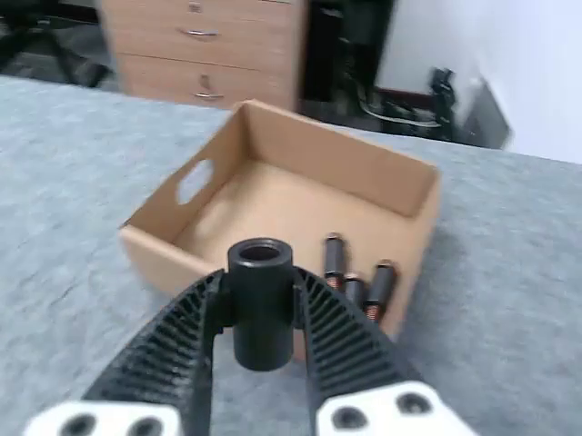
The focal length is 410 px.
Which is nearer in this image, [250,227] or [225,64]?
[250,227]

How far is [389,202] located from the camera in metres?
0.40

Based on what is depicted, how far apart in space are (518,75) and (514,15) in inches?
6.24

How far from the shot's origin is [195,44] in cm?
105.6

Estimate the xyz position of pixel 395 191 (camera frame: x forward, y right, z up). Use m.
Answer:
(0.393, 0.105, 0.021)

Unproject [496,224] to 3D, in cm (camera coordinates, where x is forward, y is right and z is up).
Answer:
(39.1, 19.9, -1.1)

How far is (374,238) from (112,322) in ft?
0.74

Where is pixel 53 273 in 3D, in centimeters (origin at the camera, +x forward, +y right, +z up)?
(32.7, -18.2, -4.8)

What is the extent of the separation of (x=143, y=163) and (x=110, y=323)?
0.572 ft

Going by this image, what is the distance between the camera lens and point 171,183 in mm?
338

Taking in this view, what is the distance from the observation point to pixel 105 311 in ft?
1.01

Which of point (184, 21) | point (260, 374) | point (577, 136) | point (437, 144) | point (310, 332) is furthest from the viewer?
point (184, 21)

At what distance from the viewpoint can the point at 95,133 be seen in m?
0.44

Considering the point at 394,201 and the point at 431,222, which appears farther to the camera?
the point at 394,201

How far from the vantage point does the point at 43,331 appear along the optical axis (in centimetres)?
29.8

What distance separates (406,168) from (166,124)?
0.26m

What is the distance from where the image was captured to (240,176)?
0.41 metres

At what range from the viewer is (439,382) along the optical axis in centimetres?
29.3

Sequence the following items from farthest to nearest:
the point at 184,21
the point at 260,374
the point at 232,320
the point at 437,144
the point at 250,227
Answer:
the point at 184,21, the point at 437,144, the point at 250,227, the point at 260,374, the point at 232,320

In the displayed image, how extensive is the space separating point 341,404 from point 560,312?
1.114ft

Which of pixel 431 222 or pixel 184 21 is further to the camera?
pixel 184 21

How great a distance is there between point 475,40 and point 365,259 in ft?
3.47

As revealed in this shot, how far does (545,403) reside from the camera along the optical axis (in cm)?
28.9
